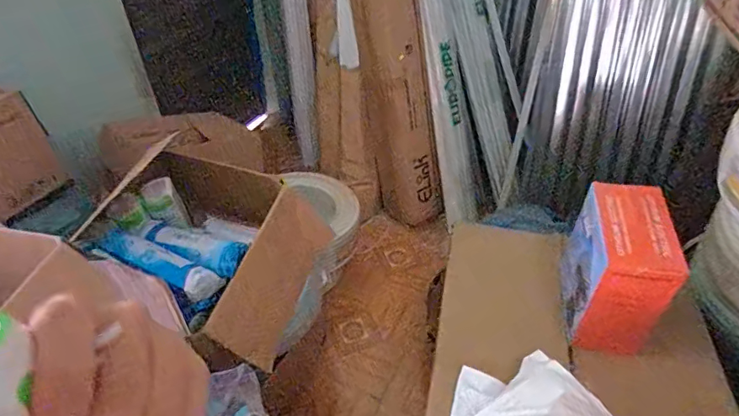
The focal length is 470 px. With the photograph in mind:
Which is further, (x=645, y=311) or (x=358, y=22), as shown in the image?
(x=358, y=22)

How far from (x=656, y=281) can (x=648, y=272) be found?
21 millimetres

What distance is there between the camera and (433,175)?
2106 mm

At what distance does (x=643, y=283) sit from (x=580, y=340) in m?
0.219

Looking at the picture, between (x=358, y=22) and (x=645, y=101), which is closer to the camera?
(x=645, y=101)

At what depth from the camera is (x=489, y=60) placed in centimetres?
207.2

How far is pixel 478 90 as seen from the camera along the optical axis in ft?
6.720

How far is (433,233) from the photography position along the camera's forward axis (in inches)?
82.71

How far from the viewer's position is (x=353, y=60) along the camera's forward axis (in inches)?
81.47

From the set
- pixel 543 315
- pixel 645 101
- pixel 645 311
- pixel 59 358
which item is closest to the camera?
pixel 59 358

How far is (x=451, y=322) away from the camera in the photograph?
1703 mm

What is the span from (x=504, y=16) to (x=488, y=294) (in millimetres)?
1201

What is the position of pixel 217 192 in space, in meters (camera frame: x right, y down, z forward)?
(-0.414, -0.042, 1.294)

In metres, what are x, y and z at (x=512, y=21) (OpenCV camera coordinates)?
(0.615, -0.804, 2.046)

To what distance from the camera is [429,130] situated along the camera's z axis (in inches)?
81.47

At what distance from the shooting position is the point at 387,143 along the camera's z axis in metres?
2.130

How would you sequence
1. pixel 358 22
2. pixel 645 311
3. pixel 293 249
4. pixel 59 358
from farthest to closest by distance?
pixel 358 22 > pixel 293 249 > pixel 645 311 > pixel 59 358

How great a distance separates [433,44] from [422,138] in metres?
0.393

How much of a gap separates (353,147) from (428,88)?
44.1cm

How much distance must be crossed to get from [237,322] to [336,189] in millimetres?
856

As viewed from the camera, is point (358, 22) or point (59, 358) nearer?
point (59, 358)

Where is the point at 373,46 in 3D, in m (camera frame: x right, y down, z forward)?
(0.016, -0.681, 2.005)

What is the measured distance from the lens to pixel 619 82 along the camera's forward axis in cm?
179.0
